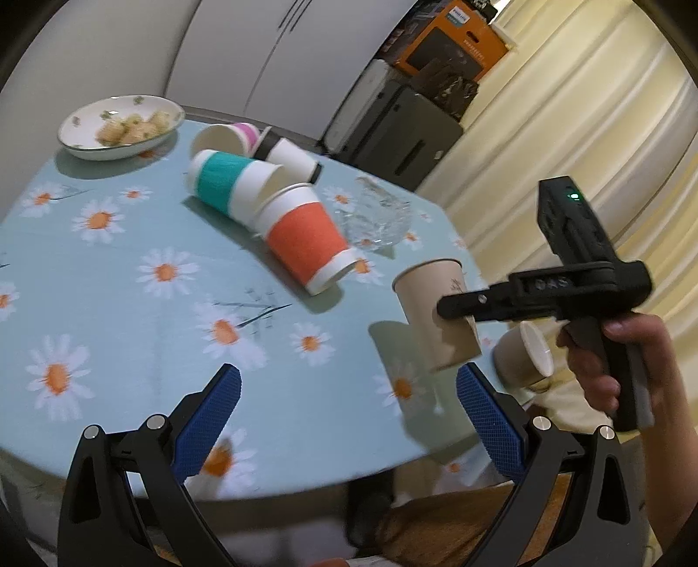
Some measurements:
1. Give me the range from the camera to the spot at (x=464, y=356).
19.7 cm
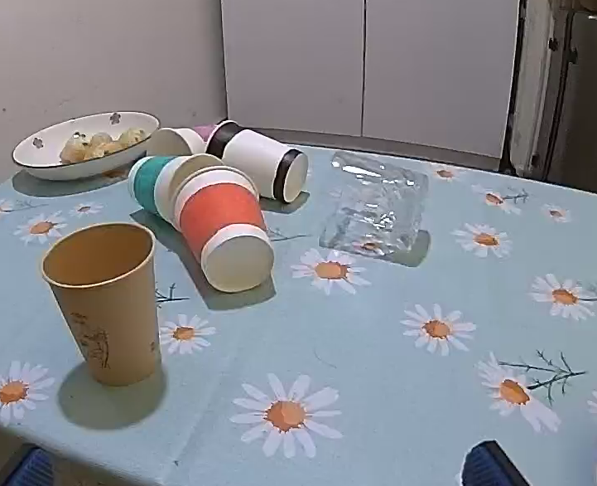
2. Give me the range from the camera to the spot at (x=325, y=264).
42.8 cm
